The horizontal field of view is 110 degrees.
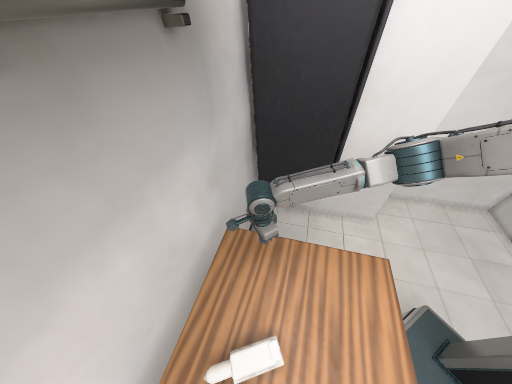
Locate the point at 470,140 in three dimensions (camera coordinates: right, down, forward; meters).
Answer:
(0.374, -0.090, 0.316)

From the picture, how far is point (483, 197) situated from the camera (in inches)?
62.24

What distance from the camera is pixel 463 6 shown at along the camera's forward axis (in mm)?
696

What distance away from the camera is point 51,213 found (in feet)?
0.922

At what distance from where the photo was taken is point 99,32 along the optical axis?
1.004 ft

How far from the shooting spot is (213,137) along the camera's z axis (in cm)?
73.7

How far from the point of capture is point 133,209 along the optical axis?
16.65 inches

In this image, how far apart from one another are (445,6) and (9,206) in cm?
137.8

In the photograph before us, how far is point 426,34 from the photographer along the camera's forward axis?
77.0 cm

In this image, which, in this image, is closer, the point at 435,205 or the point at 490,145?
the point at 490,145

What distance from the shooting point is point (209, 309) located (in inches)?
21.69

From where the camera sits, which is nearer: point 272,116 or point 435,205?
point 272,116

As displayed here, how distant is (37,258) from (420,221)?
224.9 centimetres

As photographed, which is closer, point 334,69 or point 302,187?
point 302,187

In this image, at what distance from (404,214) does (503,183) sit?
0.707m

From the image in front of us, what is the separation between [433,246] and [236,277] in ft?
5.639

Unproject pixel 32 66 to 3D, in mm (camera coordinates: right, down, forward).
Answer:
(-295, -166, 240)

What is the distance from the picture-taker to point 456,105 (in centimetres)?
118.5

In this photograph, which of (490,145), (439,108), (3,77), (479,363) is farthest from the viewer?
(439,108)

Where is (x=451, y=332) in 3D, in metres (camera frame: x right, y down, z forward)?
(0.961, 0.690, 0.891)

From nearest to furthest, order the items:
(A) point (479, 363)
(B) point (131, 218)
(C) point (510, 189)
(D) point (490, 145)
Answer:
(D) point (490, 145)
(B) point (131, 218)
(A) point (479, 363)
(C) point (510, 189)

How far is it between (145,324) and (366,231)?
166.3 cm

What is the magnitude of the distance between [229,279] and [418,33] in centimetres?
125.7
